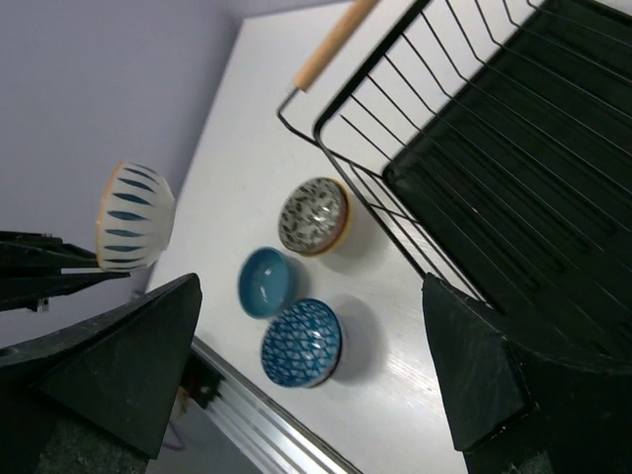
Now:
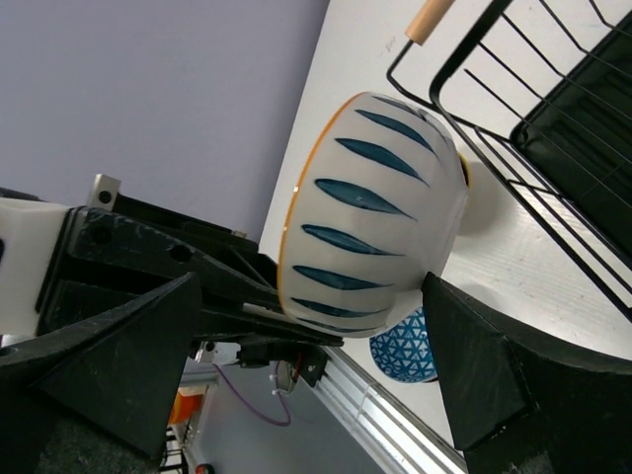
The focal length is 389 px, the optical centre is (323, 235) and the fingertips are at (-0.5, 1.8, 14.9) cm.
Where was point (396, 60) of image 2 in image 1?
[284, 102]
